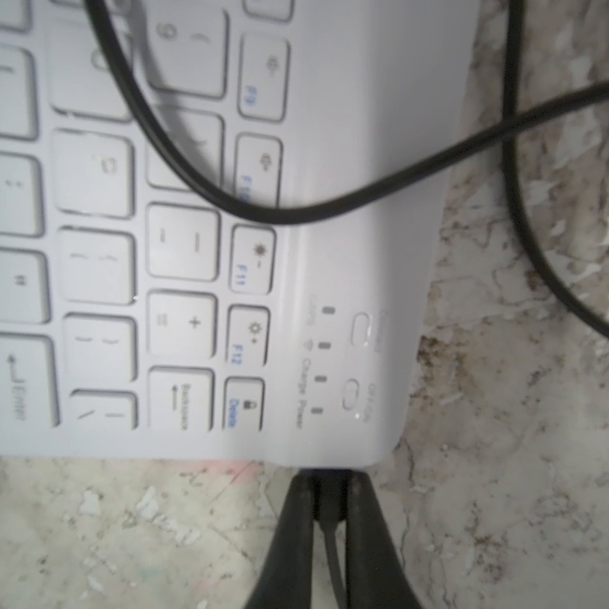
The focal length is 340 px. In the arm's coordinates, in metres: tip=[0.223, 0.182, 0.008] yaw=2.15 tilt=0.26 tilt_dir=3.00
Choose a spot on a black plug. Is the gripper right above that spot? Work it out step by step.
Black plug: at (330, 494)
Spot straight below the gripper: (322, 496)
Offset right in the picture ~ 0.002 m
Offset up in the picture ~ 0.001 m
Picture right, in the arm's axes = (cos(yaw), sin(yaw)) = (cos(2.15), sin(2.15)) = (-0.547, 0.837)
Picture up, in the arm's axes = (-sin(yaw), cos(yaw)) = (-0.837, -0.547)
Move = offset right * picture right + offset up * picture up = 0.002 * (-0.547, 0.837) + 0.001 * (-0.837, -0.547) = (-0.002, 0.001) m
Target = tip + move = (0.223, 0.182) + (-0.002, 0.001) = (0.221, 0.183) m
Length of the move = sqrt((-0.002)**2 + 0.001**2) = 0.002 m
Lined up (within 0.02 m)? 0.002 < 0.02, so yes
